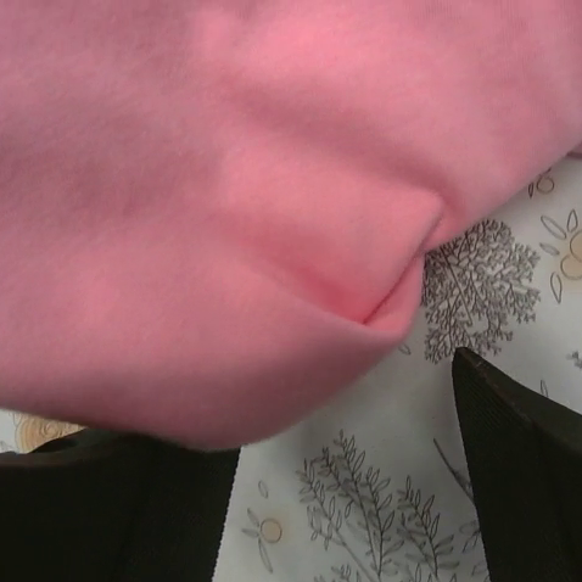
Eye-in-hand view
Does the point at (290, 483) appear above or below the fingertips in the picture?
Below
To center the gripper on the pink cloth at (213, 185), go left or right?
Left!
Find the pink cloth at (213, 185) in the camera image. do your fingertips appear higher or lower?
Lower
